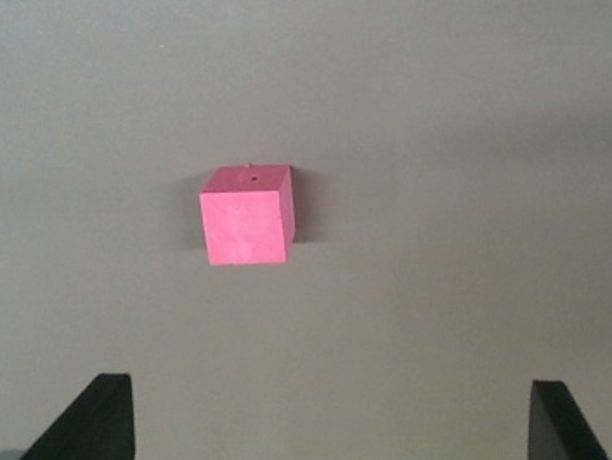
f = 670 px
The depth at point (80, 47) is 53.3 cm.
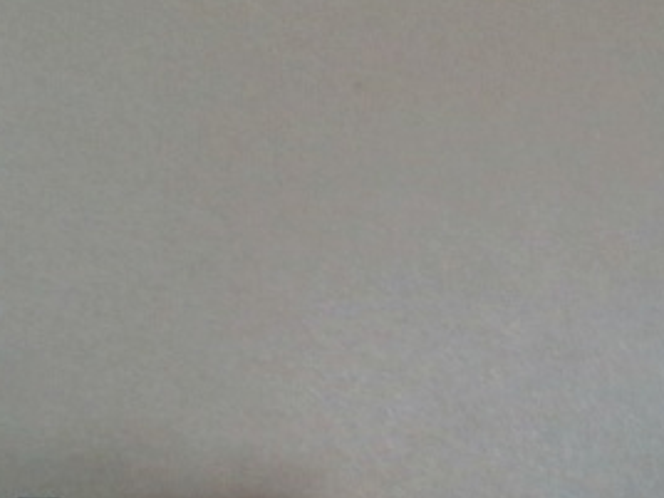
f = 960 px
The depth at point (380, 471) is 23.9 cm.
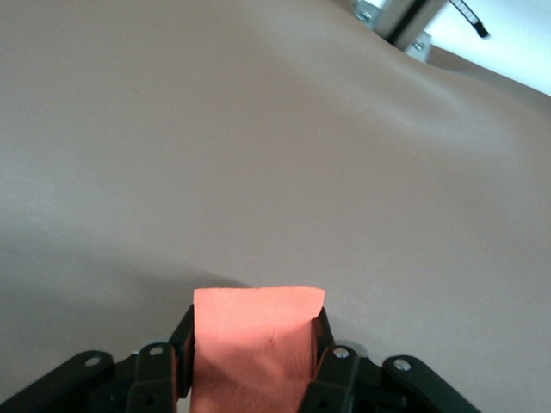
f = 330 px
The depth at point (356, 385) is 10.4 cm.
